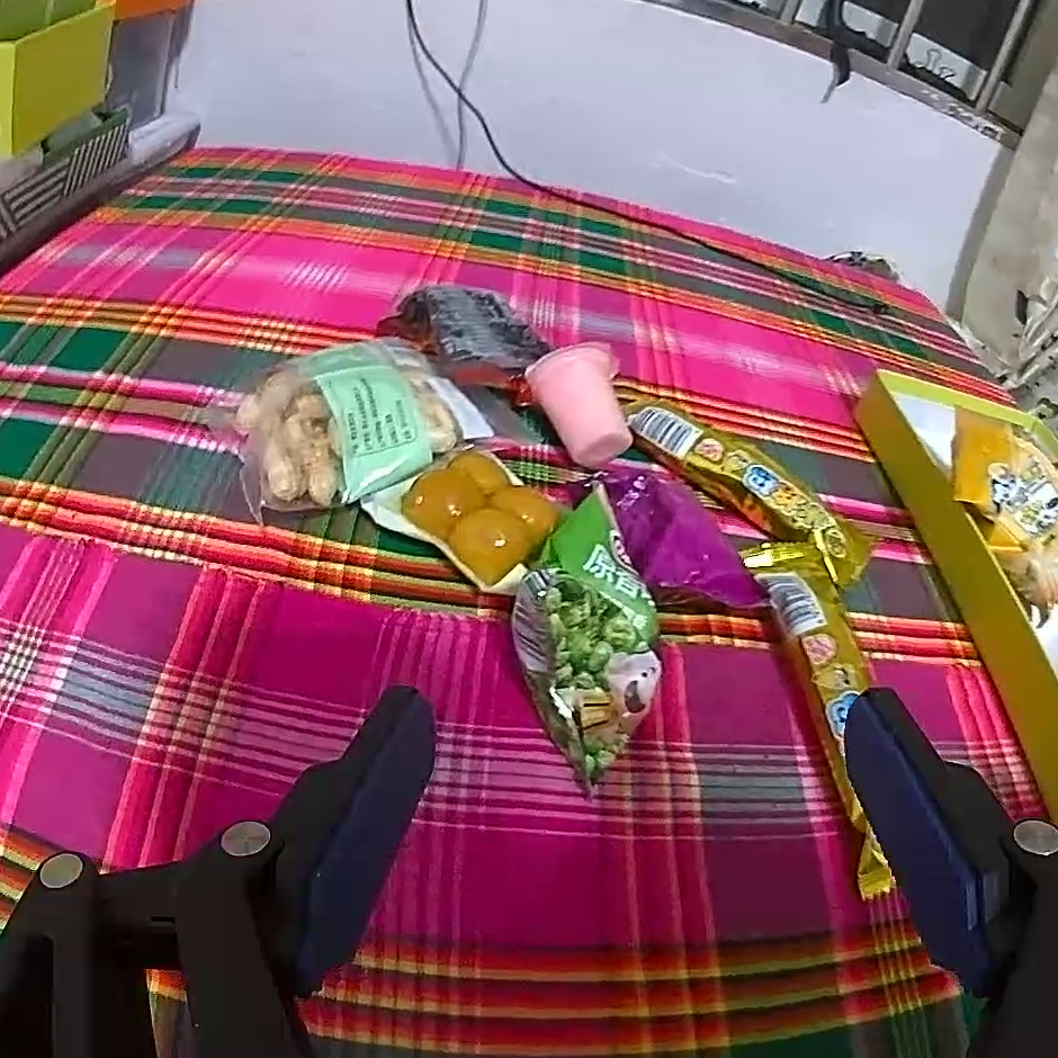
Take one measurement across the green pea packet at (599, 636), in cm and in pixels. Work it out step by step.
Real size ≈ 4.1 cm
Edge pixels: (524, 671), (655, 611)
Size in the image = √((655 − 524)² + (671 − 611)²) = 144 px
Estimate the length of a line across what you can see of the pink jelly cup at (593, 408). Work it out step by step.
Real size ≈ 5.1 cm
Edge pixels: (557, 350), (621, 453)
Size in the image = √((621 − 557)² + (453 − 350)²) = 121 px
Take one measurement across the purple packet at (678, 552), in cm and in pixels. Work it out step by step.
Real size ≈ 6.6 cm
Edge pixels: (606, 469), (729, 610)
Size in the image = √((729 − 606)² + (610 − 469)²) = 187 px
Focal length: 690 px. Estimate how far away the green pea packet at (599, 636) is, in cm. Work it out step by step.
Distance = focal length × real size / size in the image = 690 × 4.1 / 144 = 19.6 cm
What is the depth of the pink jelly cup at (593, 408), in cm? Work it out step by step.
Distance = focal length × real size / size in the image = 690 × 5.1 / 121 = 29.1 cm
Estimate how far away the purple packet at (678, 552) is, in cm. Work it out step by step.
Distance = focal length × real size / size in the image = 690 × 6.6 / 187 = 24.4 cm
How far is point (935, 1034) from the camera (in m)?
0.150
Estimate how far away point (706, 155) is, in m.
0.724
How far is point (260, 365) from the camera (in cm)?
28.3
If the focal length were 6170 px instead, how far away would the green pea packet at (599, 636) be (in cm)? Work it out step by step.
Distance = focal length × real size / size in the image = 6170 × 4.1 / 144 = 175.7 cm
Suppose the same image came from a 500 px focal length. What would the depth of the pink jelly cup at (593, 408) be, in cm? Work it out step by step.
Distance = focal length × real size / size in the image = 500 × 5.1 / 121 = 21.1 cm
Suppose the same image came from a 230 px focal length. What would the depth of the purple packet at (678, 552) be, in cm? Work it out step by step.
Distance = focal length × real size / size in the image = 230 × 6.6 / 187 = 8.1 cm
